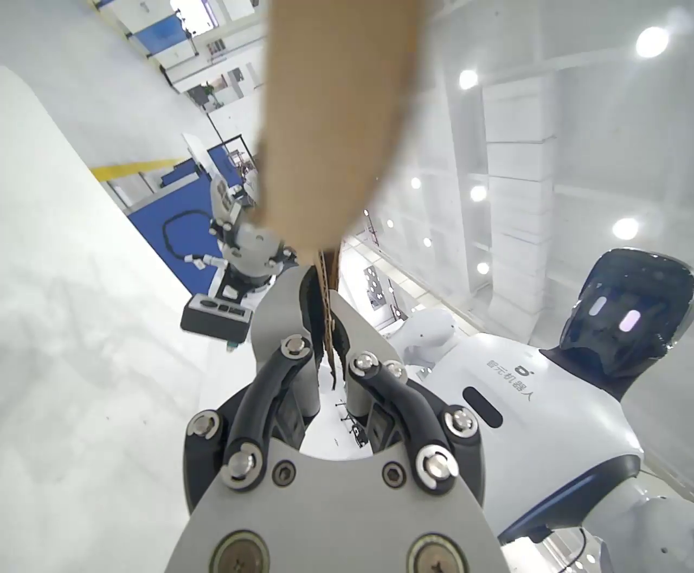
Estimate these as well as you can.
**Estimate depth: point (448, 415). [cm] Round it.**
7 centimetres.

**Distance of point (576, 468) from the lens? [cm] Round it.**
29 centimetres.

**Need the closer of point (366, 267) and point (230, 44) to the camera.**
Point (230, 44).

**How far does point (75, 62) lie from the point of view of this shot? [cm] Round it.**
203 centimetres.

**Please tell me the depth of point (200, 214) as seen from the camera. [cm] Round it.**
105 centimetres.

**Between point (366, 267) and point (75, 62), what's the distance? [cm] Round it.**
603 centimetres.

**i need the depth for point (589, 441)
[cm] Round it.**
30 centimetres.

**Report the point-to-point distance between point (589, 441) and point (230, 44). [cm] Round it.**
705 centimetres.

